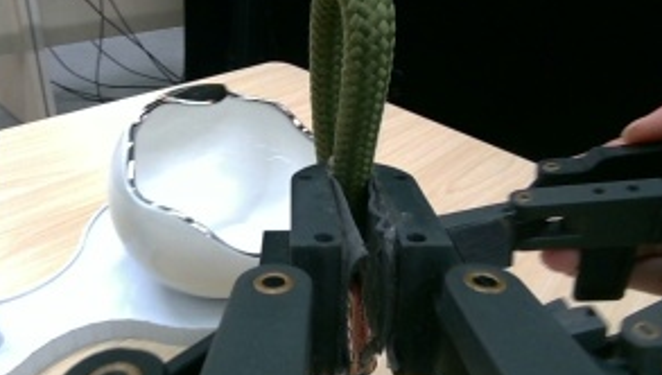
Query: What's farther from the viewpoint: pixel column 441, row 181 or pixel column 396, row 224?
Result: pixel column 441, row 181
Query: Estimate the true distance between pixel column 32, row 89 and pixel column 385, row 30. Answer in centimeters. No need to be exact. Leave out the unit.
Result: 180
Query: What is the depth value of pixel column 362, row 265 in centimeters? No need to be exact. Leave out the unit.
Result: 9
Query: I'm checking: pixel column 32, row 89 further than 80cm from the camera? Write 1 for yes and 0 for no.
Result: 1
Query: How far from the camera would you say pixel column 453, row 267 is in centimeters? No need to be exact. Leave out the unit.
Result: 8
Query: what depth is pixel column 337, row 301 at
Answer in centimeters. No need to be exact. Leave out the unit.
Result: 8
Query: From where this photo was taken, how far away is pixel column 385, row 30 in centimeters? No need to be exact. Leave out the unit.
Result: 8
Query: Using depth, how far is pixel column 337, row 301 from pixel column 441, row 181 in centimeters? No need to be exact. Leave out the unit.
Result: 41
